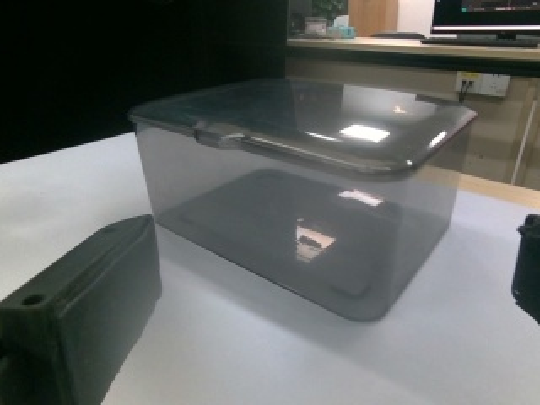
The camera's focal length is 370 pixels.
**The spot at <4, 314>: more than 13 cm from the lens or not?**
Nope

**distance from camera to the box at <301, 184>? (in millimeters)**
Approximately 204 mm

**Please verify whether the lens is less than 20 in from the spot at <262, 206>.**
Yep

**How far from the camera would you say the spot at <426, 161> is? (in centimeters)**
Approximately 19.1 cm

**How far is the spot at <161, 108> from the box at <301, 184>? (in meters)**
Approximately 0.142 m

